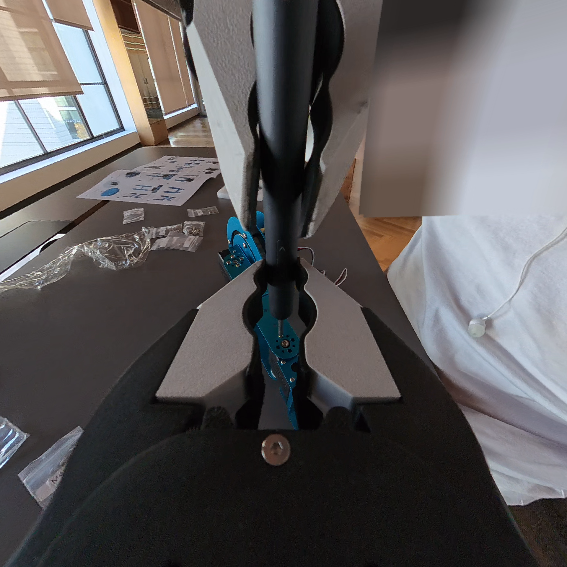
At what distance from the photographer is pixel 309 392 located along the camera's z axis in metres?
0.07

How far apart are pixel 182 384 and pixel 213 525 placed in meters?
0.03

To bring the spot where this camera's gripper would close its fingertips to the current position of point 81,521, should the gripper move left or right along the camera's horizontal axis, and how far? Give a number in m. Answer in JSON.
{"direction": "left", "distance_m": 0.034}

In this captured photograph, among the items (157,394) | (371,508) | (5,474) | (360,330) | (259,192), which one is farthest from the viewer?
(259,192)

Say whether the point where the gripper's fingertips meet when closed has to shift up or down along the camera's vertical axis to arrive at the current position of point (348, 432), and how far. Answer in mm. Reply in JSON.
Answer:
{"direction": "down", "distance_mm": 48}

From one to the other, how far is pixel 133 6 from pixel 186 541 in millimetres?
8112

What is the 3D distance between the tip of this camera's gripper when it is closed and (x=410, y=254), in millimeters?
246

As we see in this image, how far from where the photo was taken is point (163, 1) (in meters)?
4.93

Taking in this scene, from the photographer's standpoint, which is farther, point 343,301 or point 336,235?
point 336,235

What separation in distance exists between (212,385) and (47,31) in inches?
246.54

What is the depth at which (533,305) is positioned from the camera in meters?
0.19

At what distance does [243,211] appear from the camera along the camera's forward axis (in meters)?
0.09

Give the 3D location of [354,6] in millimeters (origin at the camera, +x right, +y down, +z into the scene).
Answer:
(24, -94, 80)

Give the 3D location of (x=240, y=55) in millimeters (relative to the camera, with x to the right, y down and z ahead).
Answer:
(-14, -74, 77)

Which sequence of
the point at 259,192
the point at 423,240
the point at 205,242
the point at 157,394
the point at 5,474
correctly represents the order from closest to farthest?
the point at 157,394
the point at 5,474
the point at 423,240
the point at 205,242
the point at 259,192

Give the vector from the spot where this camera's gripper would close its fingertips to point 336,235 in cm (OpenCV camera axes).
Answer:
(10.2, -7.8, 30.7)

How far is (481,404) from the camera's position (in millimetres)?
235

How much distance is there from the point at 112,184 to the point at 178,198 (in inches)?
9.08

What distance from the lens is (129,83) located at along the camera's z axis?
497.2 centimetres

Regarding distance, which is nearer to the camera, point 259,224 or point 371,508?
point 371,508

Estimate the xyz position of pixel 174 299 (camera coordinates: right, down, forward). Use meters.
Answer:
(-0.151, 0.021, 0.328)

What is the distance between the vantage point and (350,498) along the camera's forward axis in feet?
0.14

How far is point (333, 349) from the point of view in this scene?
0.254 ft

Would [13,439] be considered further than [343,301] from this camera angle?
Yes

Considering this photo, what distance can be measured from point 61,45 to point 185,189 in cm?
574.6

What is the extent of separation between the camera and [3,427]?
0.676 feet

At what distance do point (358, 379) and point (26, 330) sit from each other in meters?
0.40
